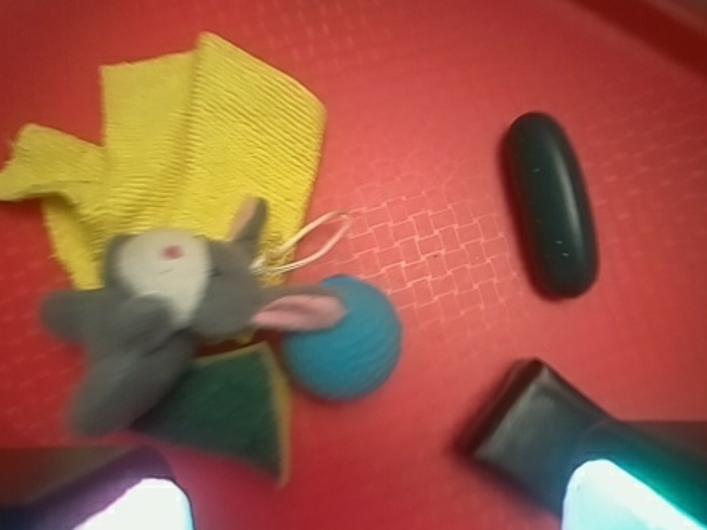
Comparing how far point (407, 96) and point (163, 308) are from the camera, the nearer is point (163, 308).
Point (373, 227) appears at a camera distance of 19.6 cm.
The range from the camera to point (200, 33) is 20.2 cm.
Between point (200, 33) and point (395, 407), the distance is 16.4 cm.
